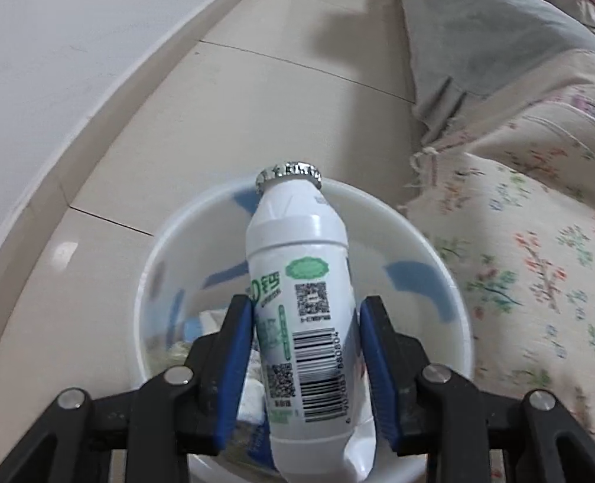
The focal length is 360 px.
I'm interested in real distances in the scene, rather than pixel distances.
The estimated distance from the point at (66, 153) to the point at (200, 154) is 23.9 cm.
Of the point at (200, 154) and the point at (546, 303), the camera is closer to the point at (546, 303).
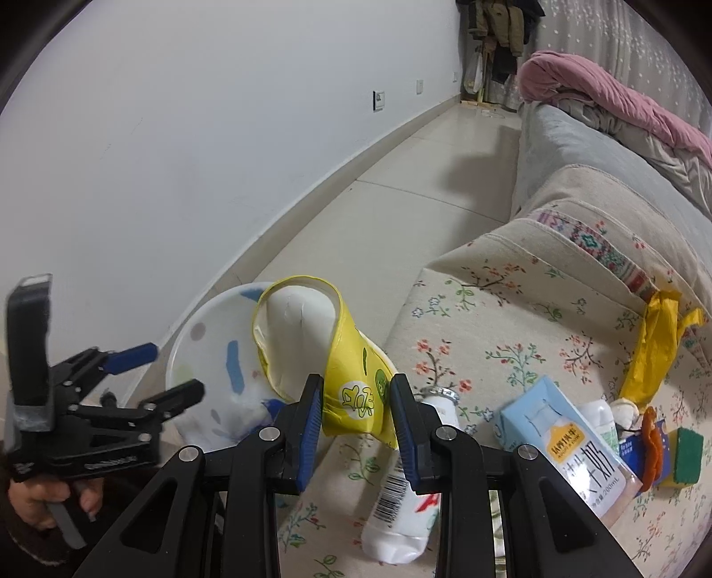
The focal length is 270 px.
The estimated distance from the point at (463, 226) to the point at (452, 396) is 71.9 cm.
Of the point at (463, 226) and the point at (452, 396), the camera is closer to the point at (452, 396).
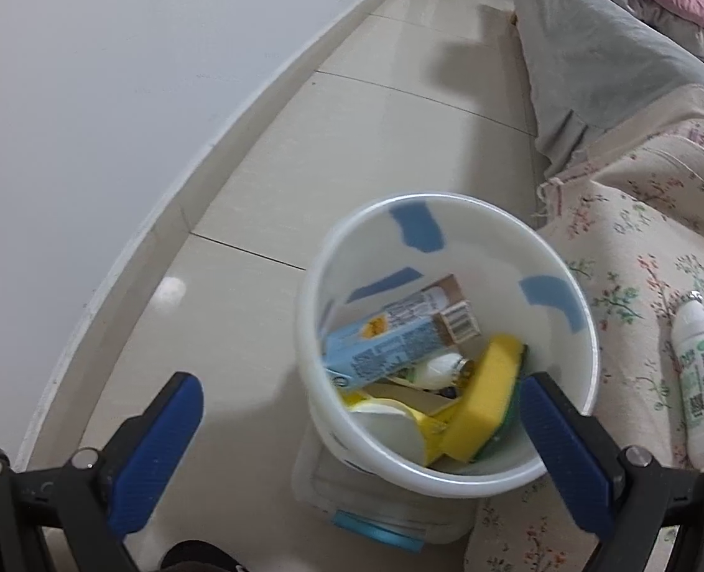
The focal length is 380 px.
The estimated distance from the point at (175, 358) to the point at (346, 208) is 36.0 cm.
Of the point at (441, 288) and the point at (286, 262), the camera is closer to the point at (441, 288).
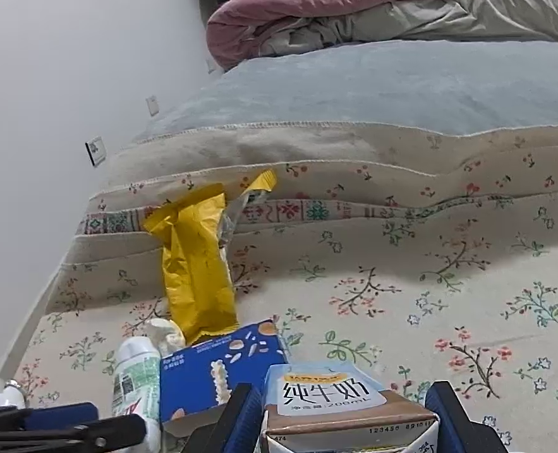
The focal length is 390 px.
The estimated distance from the point at (112, 229) to the point at (309, 449) is 31.5 cm.
Of the point at (436, 254) and the point at (322, 74), the camera is closer to the point at (436, 254).
